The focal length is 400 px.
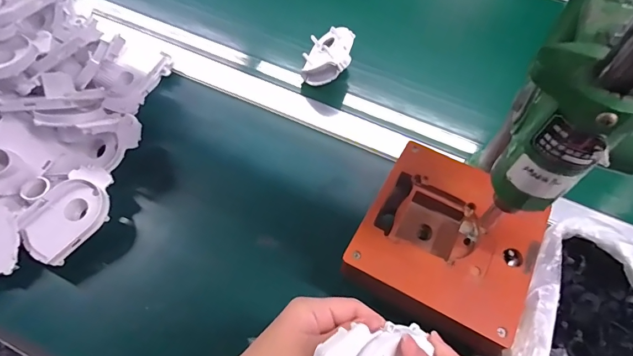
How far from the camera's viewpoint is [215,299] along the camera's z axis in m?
0.414

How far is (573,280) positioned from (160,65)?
1.694 ft

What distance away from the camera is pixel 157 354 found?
0.383m

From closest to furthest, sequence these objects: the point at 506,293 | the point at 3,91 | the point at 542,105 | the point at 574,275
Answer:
the point at 542,105, the point at 506,293, the point at 574,275, the point at 3,91

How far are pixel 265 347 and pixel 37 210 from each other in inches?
11.91

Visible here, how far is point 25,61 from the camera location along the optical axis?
430mm

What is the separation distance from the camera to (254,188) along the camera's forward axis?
0.469 m

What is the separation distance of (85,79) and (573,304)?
546mm

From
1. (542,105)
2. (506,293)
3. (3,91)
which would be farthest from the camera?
(3,91)

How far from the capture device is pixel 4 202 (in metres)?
0.421

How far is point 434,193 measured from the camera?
38.6 centimetres

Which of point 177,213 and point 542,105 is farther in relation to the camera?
point 177,213

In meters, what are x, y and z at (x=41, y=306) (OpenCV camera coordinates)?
(-0.268, 0.126, 0.397)

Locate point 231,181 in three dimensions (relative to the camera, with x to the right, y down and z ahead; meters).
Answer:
(-0.099, 0.004, 0.467)

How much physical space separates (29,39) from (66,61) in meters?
0.045

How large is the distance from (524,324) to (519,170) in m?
0.166

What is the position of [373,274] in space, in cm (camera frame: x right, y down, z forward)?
(5.0, 8.4, 34.2)

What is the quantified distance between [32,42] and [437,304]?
1.593ft

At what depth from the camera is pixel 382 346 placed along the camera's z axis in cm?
23.1

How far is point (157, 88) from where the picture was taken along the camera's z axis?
53.1 cm

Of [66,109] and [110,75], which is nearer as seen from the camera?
[66,109]

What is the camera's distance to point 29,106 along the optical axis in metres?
0.406

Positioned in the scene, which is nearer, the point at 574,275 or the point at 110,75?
the point at 574,275
